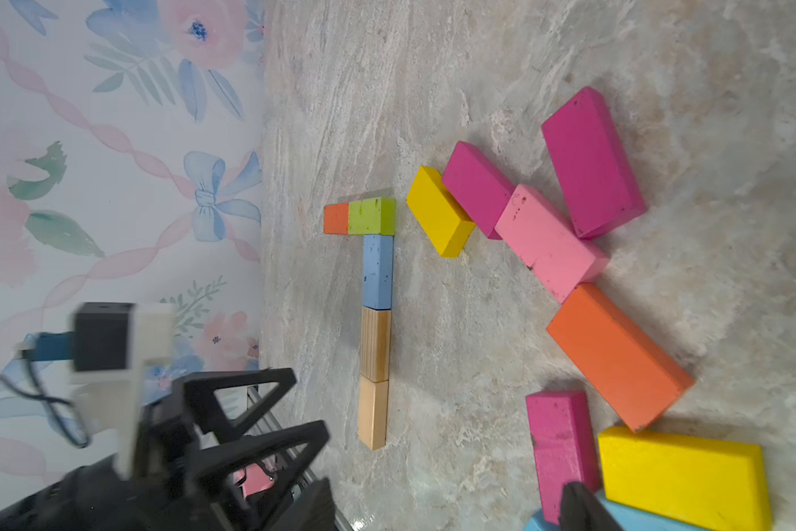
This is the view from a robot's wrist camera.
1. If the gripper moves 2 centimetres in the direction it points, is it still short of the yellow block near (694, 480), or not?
yes
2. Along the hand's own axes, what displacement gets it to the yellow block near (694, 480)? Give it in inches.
right by 3.6 inches; down by 1.5 inches; forward by 1.5 inches
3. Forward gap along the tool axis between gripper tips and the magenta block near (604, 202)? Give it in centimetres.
about 10.6 centimetres
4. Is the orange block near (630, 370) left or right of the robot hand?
right
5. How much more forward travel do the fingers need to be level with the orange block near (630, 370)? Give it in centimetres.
about 6.8 centimetres
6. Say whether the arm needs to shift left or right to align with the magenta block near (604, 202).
right
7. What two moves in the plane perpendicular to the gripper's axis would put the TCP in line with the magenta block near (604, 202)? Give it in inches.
right by 2.6 inches; up by 1.7 inches
